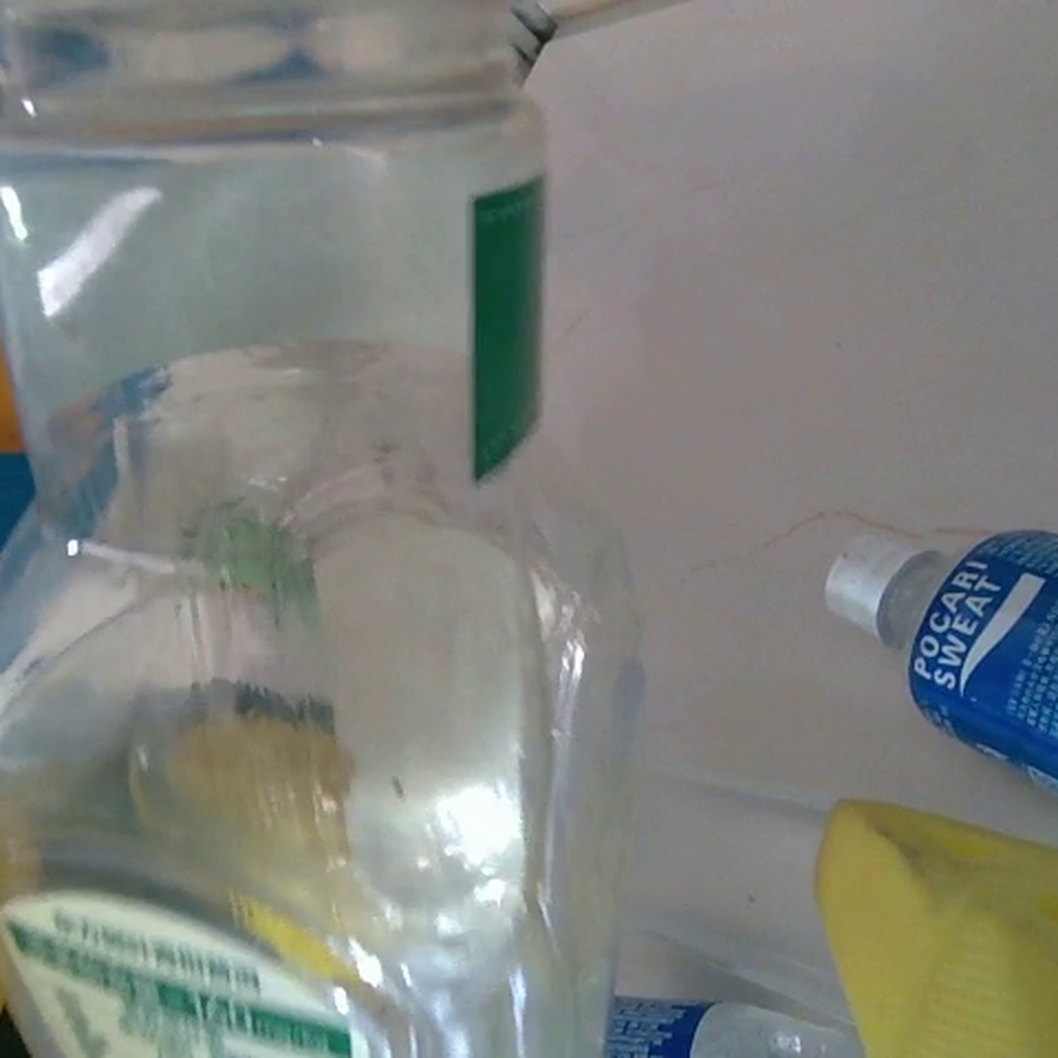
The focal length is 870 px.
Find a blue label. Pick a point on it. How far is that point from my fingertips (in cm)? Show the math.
Where the fingertips would meet: pixel (429, 838), depth ~ 9.4 cm
Blue label: pixel (1021, 640), depth ~ 21.4 cm
Ahead = object depth - fingertip depth = 21.4 - 9.4 = 12.0 cm
Right of the fingertips ~ 14.9 cm
Down from the fingertips ~ -0.6 cm
Total distance = sqrt(ahead**2 + right**2 + down**2) = sqrt(12.0**2 + 14.9**2 + (-0.6)**2) = 19.1 cm
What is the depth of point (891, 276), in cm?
35.5
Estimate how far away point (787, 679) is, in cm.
32.3
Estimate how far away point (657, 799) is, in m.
0.34
